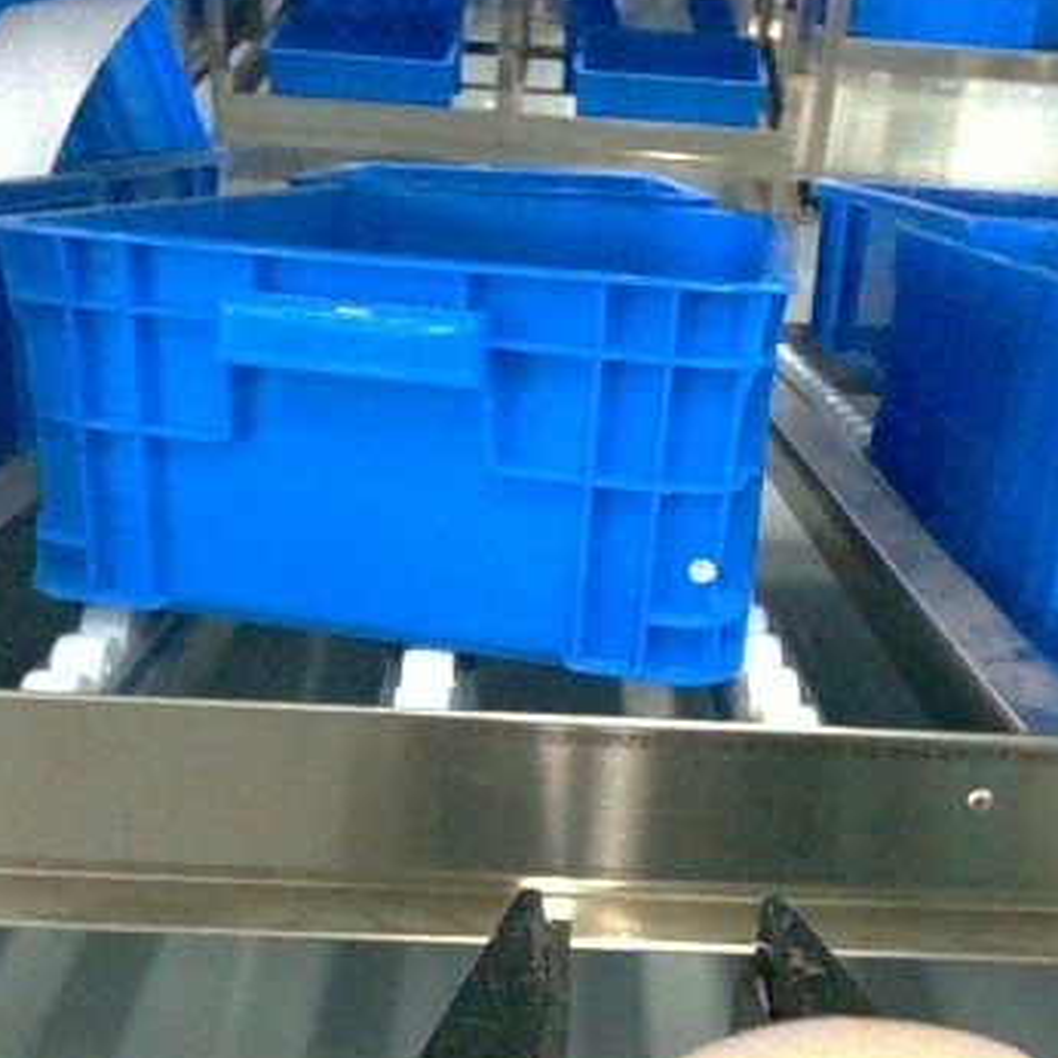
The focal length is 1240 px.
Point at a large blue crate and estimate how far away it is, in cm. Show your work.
Pixel: (394, 412)
Opposite edges: (31, 366), (762, 452)
Span in pixels = √((762 - 31)² + (452 - 366)²) = 736 px
Physical span ≈ 29.2 cm
Depth = focal length × physical span / span in pixels = 1240 × 29.2 / 736 = 49.2 cm
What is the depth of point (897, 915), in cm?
46.4
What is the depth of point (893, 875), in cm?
45.8
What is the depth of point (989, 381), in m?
0.626
